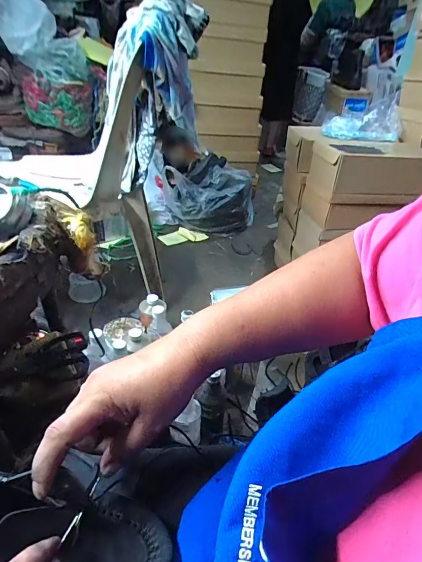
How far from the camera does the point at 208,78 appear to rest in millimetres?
1592

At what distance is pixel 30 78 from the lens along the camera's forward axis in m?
1.500

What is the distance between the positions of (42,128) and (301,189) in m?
1.116

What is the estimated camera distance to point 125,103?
34.35 inches

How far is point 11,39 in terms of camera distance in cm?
144.7

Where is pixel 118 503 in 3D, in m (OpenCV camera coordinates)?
(-0.075, 0.180, 0.280)

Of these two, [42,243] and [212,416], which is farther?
[212,416]

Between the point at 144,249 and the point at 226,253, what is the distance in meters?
0.541

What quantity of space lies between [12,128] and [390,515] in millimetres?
1838

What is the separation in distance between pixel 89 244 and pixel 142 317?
0.541m

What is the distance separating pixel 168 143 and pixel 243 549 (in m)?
1.665

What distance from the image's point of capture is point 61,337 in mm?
587

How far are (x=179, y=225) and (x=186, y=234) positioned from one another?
0.198 feet

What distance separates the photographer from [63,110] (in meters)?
1.537

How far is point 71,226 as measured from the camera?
0.487 metres

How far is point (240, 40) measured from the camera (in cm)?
157.6

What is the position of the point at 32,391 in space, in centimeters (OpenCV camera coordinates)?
(-26.5, 16.7, 54.1)

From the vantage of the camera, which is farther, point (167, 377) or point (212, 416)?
point (212, 416)

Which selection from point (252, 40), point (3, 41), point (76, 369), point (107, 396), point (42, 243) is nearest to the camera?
point (107, 396)

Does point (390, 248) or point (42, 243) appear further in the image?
point (42, 243)

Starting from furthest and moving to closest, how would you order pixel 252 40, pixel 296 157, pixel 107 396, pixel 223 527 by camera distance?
pixel 252 40
pixel 296 157
pixel 107 396
pixel 223 527

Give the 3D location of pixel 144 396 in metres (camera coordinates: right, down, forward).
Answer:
(-0.049, 0.087, 0.265)

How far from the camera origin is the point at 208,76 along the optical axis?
1586 mm
